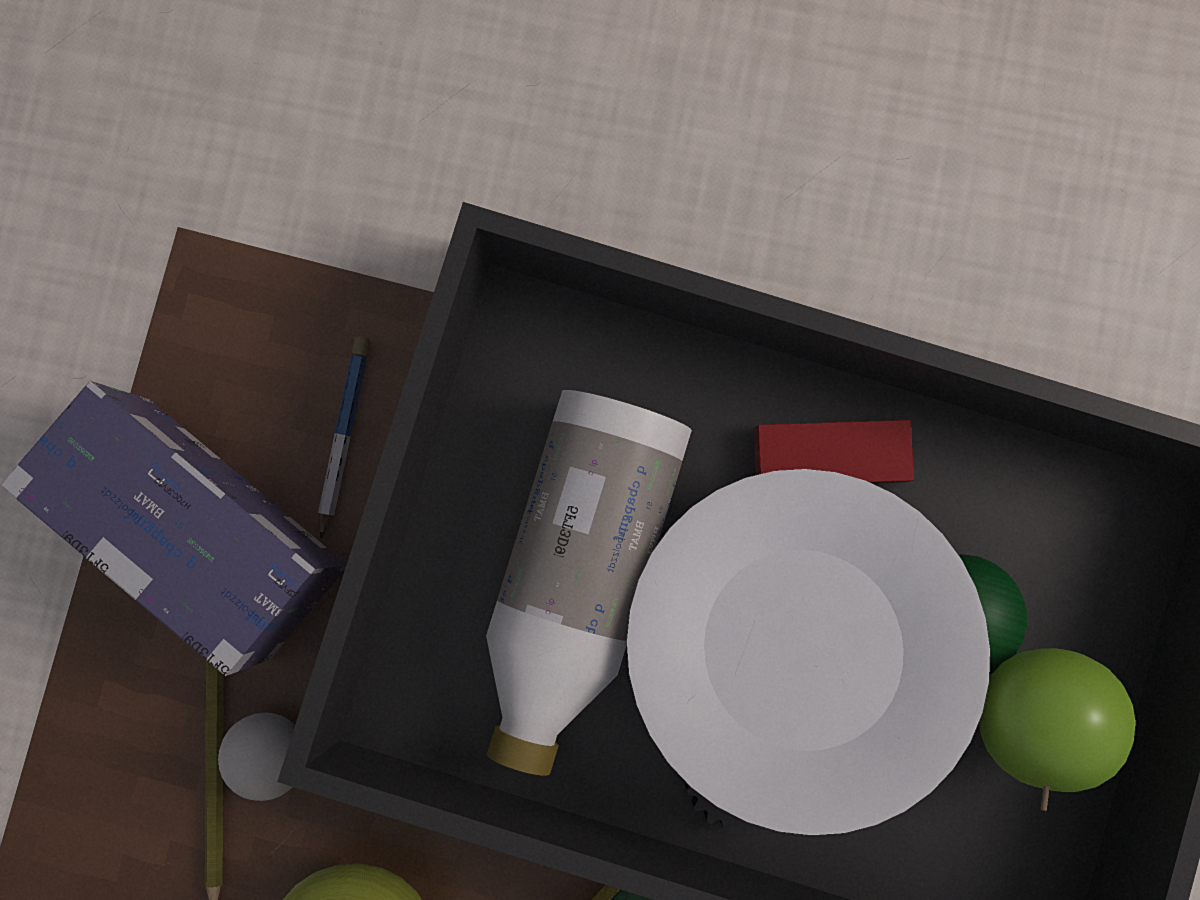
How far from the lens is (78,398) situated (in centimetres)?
54.2

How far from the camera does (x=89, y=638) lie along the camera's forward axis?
60.8cm

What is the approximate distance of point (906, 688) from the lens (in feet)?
1.81

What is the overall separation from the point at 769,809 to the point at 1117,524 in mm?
228

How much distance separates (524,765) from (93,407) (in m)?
0.24

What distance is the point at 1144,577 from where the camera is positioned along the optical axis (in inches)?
23.96

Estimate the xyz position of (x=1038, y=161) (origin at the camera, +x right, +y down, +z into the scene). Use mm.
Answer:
(219, -144, 628)

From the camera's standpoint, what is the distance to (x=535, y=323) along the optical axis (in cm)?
61.7

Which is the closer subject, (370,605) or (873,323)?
(370,605)

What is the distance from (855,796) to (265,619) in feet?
0.86

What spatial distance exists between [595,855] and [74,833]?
0.26m

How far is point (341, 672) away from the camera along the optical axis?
54.9cm

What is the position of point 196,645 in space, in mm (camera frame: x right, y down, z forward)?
(-171, 83, 535)

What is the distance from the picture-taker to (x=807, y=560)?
568 millimetres

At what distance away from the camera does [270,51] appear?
631mm
